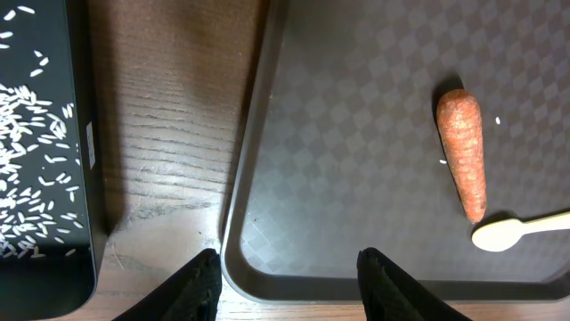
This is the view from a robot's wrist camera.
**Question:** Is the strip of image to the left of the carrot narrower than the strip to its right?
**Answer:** no

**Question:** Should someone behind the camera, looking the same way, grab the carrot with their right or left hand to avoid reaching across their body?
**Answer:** right

